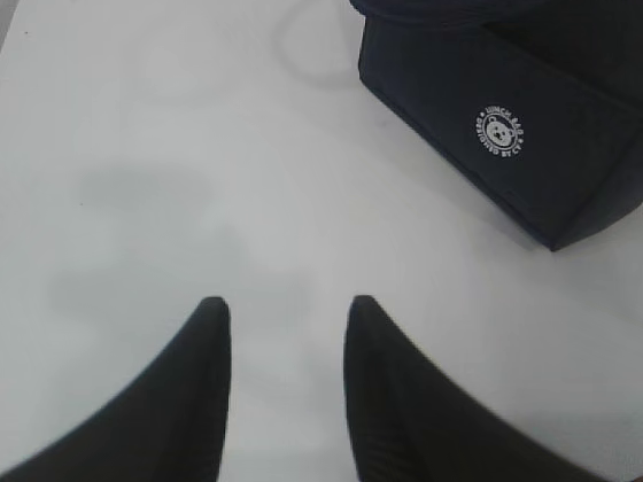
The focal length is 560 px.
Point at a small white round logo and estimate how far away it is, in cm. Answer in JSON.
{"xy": [498, 129], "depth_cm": 35.3}
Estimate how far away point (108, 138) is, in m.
0.470
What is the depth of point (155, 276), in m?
0.393
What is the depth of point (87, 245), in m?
0.414
